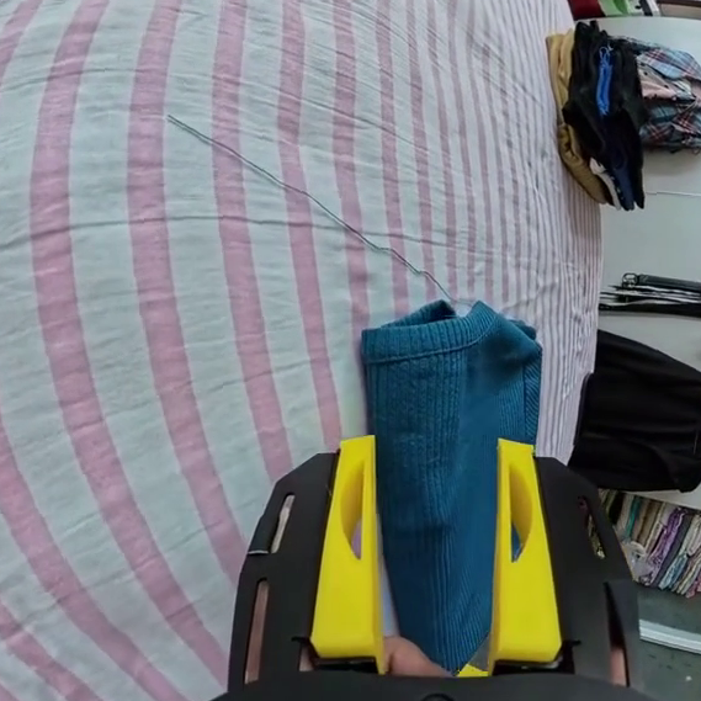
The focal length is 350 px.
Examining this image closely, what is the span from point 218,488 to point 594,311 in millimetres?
961

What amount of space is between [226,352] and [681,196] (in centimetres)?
181.7

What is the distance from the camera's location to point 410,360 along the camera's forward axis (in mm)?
198

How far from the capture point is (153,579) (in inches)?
4.76

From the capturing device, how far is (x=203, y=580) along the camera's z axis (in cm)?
13.7

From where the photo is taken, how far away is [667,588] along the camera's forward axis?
3.800 ft

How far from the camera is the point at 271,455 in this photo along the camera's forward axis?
169mm

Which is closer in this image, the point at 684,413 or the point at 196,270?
the point at 196,270

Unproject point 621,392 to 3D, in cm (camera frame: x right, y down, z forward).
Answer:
(116.8, 11.9, 119.7)

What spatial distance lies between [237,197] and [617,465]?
68.10 inches

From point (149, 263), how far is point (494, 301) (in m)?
0.319

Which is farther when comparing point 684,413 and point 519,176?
point 684,413

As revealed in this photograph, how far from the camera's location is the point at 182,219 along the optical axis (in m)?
0.137

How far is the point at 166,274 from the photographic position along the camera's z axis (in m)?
0.134

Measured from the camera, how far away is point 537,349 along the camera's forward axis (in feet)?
1.176

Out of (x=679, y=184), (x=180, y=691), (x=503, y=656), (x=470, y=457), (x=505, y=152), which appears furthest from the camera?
(x=679, y=184)

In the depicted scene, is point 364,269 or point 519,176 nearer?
point 364,269

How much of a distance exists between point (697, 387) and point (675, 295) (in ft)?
1.381

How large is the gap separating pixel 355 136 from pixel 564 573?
239mm

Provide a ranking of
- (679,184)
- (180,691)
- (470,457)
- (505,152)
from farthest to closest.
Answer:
(679,184), (505,152), (470,457), (180,691)

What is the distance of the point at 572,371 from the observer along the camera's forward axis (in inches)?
24.70

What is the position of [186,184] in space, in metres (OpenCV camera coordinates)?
(-0.070, -0.072, 0.136)

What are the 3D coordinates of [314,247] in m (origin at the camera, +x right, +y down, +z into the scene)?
(-0.020, -0.055, 0.187)
